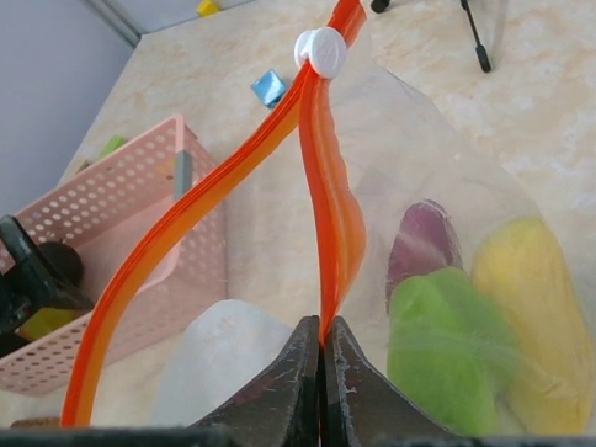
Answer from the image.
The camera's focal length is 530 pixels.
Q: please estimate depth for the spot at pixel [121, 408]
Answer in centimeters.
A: Roughly 50.8 cm.
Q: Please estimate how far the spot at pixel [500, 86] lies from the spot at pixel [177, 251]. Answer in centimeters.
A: Just about 31.3 cm.
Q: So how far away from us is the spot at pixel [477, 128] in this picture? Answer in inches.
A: That's 17.6 in.
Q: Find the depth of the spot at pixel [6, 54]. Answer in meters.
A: Close to 0.839 m.
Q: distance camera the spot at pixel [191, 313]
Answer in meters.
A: Close to 0.494 m.
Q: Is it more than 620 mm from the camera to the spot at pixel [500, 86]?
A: No.
